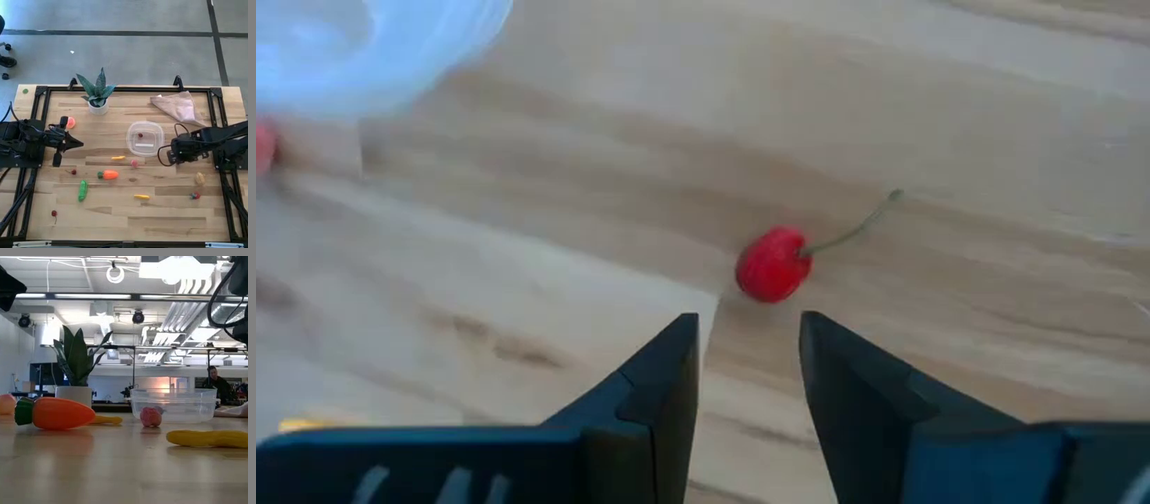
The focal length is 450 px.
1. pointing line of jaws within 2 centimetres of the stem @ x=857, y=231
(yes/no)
no
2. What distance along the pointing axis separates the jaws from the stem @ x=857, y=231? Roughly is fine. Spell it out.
four centimetres
